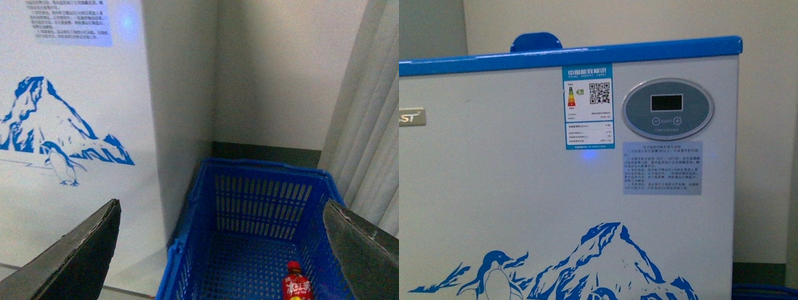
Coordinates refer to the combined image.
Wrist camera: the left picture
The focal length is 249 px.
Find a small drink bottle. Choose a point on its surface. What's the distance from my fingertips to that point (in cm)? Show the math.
Where the fingertips would meet: pixel (219, 209), depth ≈ 10.0 cm
Small drink bottle: pixel (299, 287), depth ≈ 58.5 cm
Ahead = object depth - fingertip depth = 58.5 - 10.0 = 48.5 cm
Right of the fingertips ≈ 22.8 cm
Down from the fingertips ≈ 29.6 cm
Distance = sqrt(ahead^2 + right^2 + down^2) = sqrt(48.5^2 + 22.8^2 + 29.6^2) = 61.2 cm
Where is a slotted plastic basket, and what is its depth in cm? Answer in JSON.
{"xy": [262, 200], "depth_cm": 68.9}
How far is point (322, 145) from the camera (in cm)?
81.0
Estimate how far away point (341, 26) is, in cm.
59.2
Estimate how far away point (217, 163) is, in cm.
65.2
